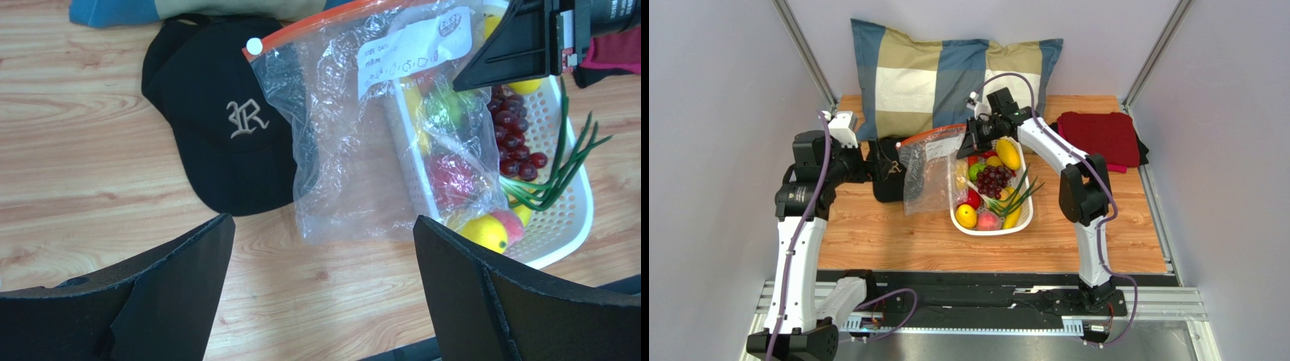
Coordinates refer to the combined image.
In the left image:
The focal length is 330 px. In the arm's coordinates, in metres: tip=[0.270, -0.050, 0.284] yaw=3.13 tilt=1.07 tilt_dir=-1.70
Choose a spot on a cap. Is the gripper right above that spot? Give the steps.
Cap: pixel (225, 127)
Spot straight below the gripper: (277, 236)
Offset right in the picture ≈ -0.065 m
Offset up in the picture ≈ 0.116 m
Picture right, in the arm's axes = (cos(yaw), sin(yaw)) = (cos(3.13), sin(3.13)) = (-1.000, 0.012)
Picture up, in the arm's axes = (-sin(yaw), cos(yaw)) = (-0.012, -1.000)
Move = offset right × picture right + offset up × picture up = -0.065 × (-1.000, 0.012) + 0.116 × (-0.012, -1.000) = (0.064, -0.117) m
Goal = tip + move = (0.270, -0.050) + (0.064, -0.117) = (0.334, -0.167) m
Distance to move = √(0.064² + (-0.117)²) = 0.133 m
Lined up (within 0.02 m)? 0.133 ≥ 0.02, so no
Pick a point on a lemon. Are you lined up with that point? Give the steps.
Lemon: pixel (481, 233)
Spot straight below the gripper: (277, 236)
Offset right in the picture ≈ 0.207 m
Offset up in the picture ≈ 0.003 m
Picture right, in the arm's axes = (cos(yaw), sin(yaw)) = (cos(3.13), sin(3.13)) = (-1.000, 0.012)
Picture up, in the arm's axes = (-sin(yaw), cos(yaw)) = (-0.012, -1.000)
Move = offset right × picture right + offset up × picture up = 0.207 × (-1.000, 0.012) + 0.003 × (-0.012, -1.000) = (-0.207, -0.001) m
Goal = tip + move = (0.270, -0.050) + (-0.207, -0.001) = (0.063, -0.051) m
Distance to move = √((-0.207)² + (-0.001)²) = 0.207 m
Lined up (within 0.02 m)? 0.207 ≥ 0.02, so no
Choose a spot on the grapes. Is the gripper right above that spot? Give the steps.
Grapes: pixel (515, 135)
Spot straight below the gripper: (277, 236)
Offset right in the picture ≈ 0.269 m
Offset up in the picture ≈ 0.120 m
Picture right, in the arm's axes = (cos(yaw), sin(yaw)) = (cos(3.13), sin(3.13)) = (-1.000, 0.012)
Picture up, in the arm's axes = (-sin(yaw), cos(yaw)) = (-0.012, -1.000)
Move = offset right × picture right + offset up × picture up = 0.269 × (-1.000, 0.012) + 0.120 × (-0.012, -1.000) = (-0.270, -0.117) m
Goal = tip + move = (0.270, -0.050) + (-0.270, -0.117) = (0.000, -0.167) m
Distance to move = √((-0.270)² + (-0.117)²) = 0.294 m
Lined up (within 0.02 m)? 0.294 ≥ 0.02, so no
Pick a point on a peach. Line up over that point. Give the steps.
Peach: pixel (510, 223)
Spot straight below the gripper: (277, 236)
Offset right in the picture ≈ 0.253 m
Offset up in the picture ≈ 0.015 m
Picture right, in the arm's axes = (cos(yaw), sin(yaw)) = (cos(3.13), sin(3.13)) = (-1.000, 0.012)
Picture up, in the arm's axes = (-sin(yaw), cos(yaw)) = (-0.012, -1.000)
Move = offset right × picture right + offset up × picture up = 0.253 × (-1.000, 0.012) + 0.015 × (-0.012, -1.000) = (-0.253, -0.012) m
Goal = tip + move = (0.270, -0.050) + (-0.253, -0.012) = (0.017, -0.062) m
Distance to move = √((-0.253)² + (-0.012)²) = 0.253 m
Already lined up (within 0.02 m)? 0.253 ≥ 0.02, so no
